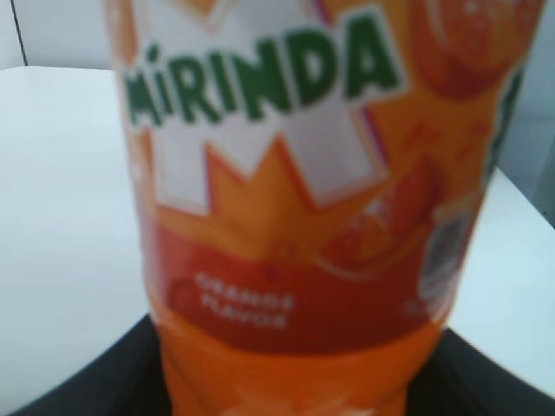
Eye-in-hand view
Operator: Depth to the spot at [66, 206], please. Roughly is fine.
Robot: about 32 cm
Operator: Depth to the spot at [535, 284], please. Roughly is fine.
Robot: about 28 cm
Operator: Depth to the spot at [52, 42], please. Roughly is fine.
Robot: about 65 cm
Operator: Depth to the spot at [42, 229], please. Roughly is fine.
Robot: about 29 cm
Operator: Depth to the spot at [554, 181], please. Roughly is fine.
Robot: about 71 cm
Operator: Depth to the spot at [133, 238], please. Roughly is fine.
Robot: about 29 cm
